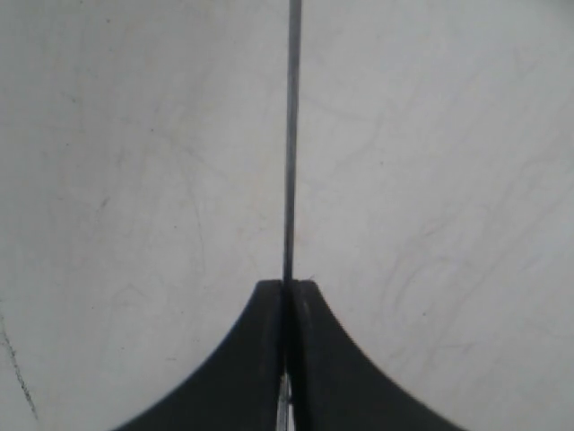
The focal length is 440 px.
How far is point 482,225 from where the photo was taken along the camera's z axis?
0.494ft

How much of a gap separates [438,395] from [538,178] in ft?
0.30

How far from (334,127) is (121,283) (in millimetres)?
106

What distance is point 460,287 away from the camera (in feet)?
0.52

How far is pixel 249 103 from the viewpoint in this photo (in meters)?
0.15

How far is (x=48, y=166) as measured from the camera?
0.545ft

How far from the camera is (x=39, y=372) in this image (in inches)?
7.95

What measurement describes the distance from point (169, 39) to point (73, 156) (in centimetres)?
5.7

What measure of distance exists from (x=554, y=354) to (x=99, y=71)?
0.624 feet

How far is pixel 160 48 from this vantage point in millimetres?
146

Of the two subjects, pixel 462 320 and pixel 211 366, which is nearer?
pixel 211 366

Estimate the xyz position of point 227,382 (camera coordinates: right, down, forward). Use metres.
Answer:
(-0.009, 0.030, 0.071)

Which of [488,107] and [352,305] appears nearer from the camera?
[488,107]

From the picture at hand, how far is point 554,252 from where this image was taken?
150 mm

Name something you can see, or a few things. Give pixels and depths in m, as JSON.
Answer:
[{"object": "skewer", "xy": [291, 134], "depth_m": 0.149}]

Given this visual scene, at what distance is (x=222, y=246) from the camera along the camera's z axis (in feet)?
0.55

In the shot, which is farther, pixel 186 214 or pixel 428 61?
pixel 186 214

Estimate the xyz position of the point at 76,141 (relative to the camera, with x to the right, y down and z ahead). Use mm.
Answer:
(-76, -20, 161)
